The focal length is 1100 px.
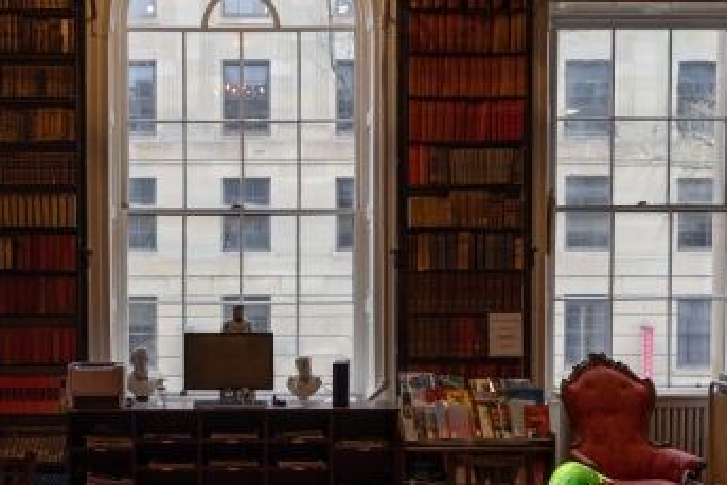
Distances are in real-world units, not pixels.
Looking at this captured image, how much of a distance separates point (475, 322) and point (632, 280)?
4.65 feet

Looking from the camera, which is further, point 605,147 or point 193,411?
point 605,147

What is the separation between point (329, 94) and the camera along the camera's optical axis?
8256 mm

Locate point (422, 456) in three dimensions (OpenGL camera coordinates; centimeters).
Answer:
(38, -140, -732)

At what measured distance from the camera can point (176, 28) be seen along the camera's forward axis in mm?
8034

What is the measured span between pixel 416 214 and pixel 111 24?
258 centimetres

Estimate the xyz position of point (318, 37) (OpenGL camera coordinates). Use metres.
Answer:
(-0.34, 1.54, -8.21)

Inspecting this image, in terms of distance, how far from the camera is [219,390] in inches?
293

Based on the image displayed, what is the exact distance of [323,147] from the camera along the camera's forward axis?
325 inches

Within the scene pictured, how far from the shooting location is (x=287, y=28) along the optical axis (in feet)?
26.7

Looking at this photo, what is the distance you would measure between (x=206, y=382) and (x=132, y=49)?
8.50 feet

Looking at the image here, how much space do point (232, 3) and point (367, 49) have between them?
42.7 inches

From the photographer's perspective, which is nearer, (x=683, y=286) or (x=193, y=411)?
(x=193, y=411)

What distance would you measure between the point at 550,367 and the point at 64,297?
140 inches

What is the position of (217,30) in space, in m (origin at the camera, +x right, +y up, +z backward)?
(-1.09, 1.57, -8.09)

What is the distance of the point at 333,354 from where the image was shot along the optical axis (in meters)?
8.32

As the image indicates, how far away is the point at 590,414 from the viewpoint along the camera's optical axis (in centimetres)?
763

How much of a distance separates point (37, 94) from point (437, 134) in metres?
2.81

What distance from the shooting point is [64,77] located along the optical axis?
750cm

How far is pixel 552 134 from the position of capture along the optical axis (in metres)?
8.22
